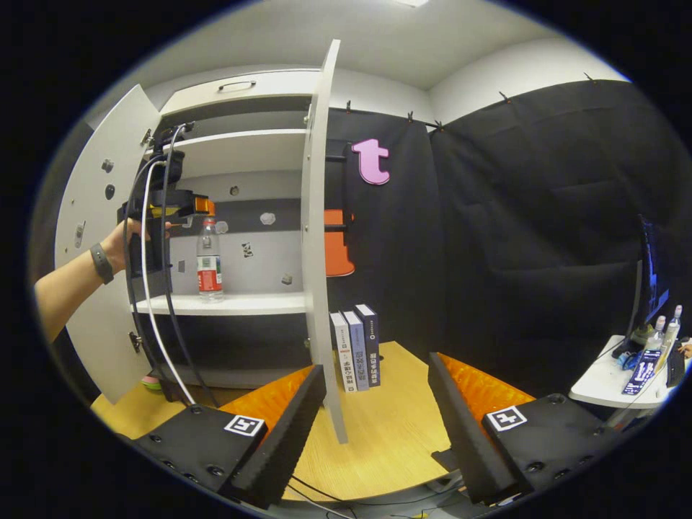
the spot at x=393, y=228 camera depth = 1000 millimeters
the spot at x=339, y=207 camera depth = 941 millimeters
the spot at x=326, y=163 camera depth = 930 millimeters
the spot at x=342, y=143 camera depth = 951 millimeters
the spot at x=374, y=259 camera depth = 977 millimeters
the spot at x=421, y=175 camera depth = 1047 millimeters
